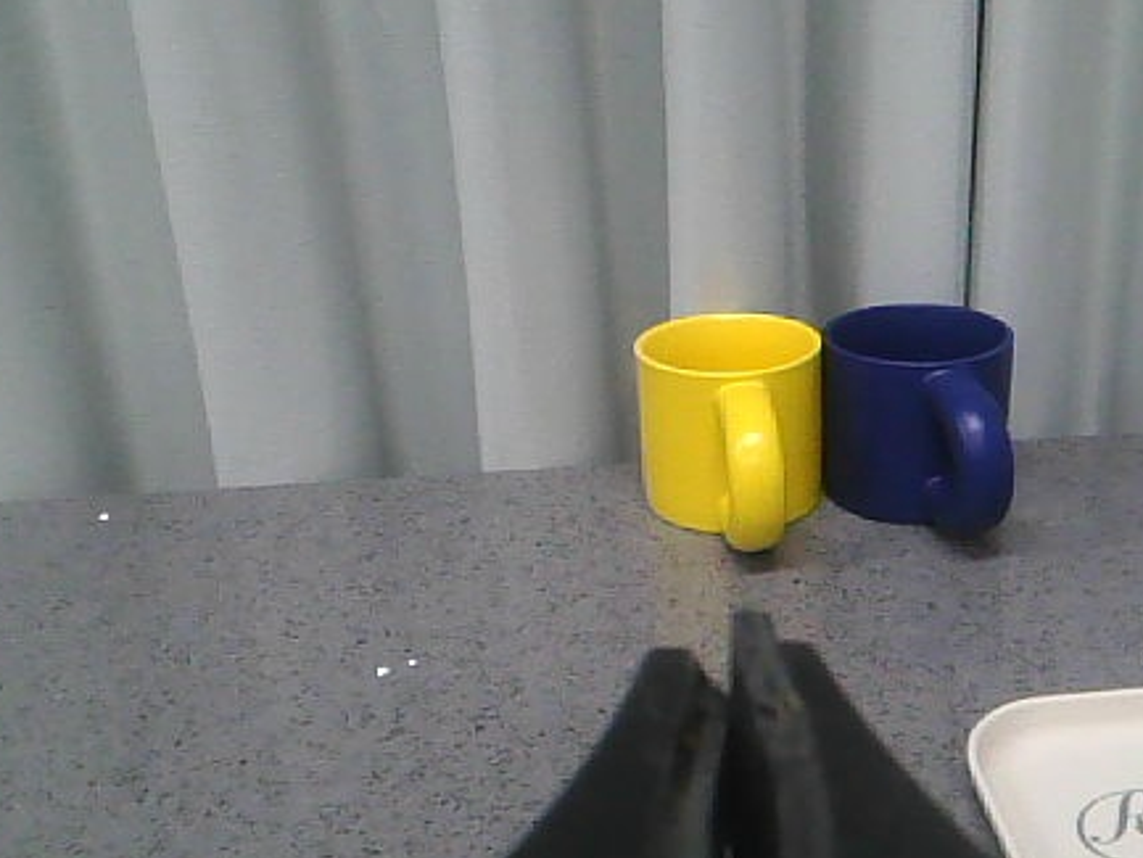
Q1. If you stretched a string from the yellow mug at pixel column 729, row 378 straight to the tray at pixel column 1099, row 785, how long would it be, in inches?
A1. 9in

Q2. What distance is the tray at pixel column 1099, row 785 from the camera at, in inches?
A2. 17in

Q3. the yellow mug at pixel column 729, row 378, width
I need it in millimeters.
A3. 83mm

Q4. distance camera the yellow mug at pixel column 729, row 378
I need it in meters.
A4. 0.57m

